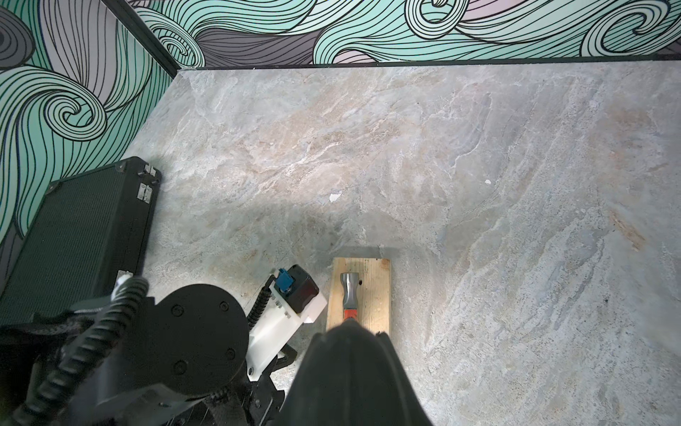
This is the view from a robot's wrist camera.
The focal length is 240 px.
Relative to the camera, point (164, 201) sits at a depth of 0.489m.
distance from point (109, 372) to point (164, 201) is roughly 0.471m
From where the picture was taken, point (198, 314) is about 0.143m away.
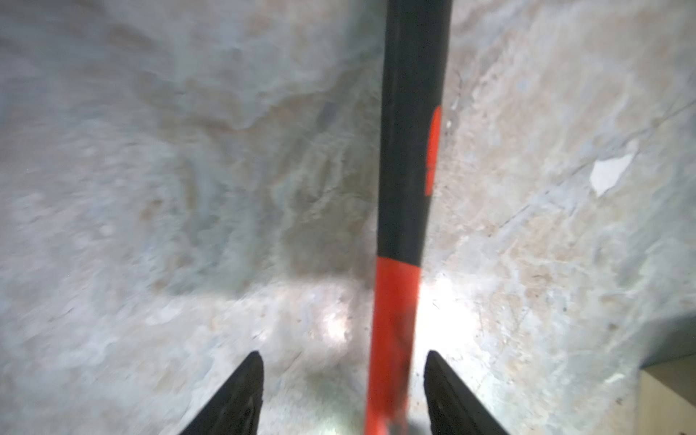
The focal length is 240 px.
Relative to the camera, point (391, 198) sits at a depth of 0.101m.
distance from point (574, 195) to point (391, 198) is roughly 0.089m
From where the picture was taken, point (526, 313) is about 0.126m away.
